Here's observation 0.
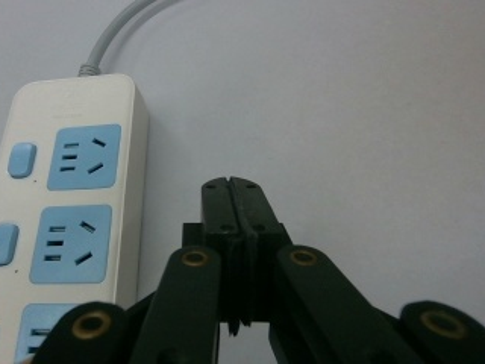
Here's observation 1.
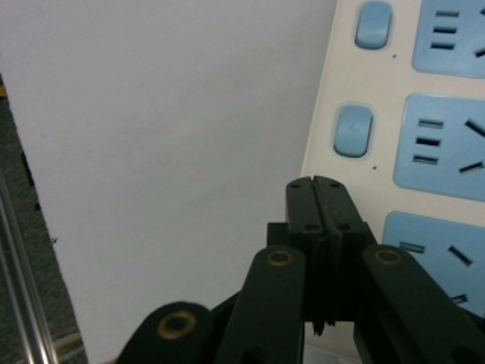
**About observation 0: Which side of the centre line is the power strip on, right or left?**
left

